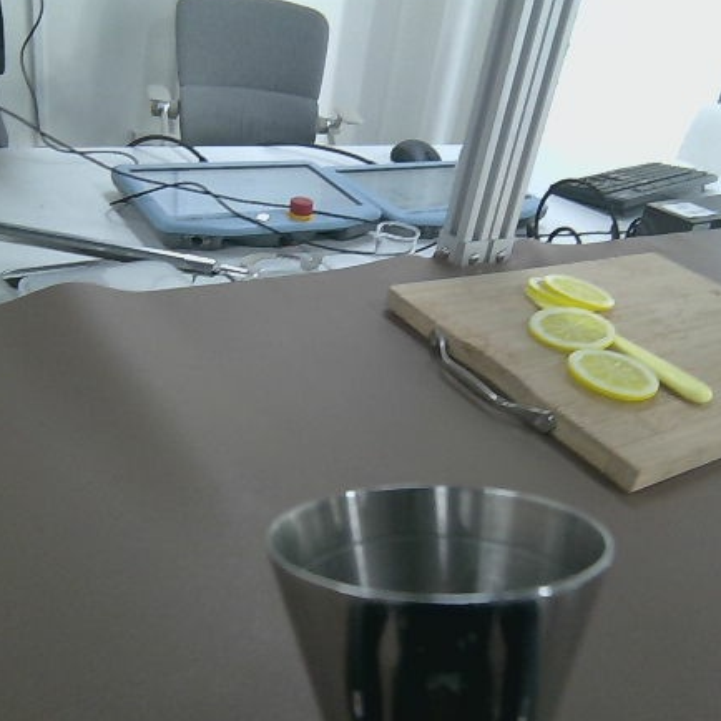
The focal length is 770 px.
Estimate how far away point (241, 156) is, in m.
1.233
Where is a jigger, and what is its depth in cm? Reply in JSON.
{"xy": [437, 600], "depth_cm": 16.1}
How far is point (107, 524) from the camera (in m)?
0.341
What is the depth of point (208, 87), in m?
2.233
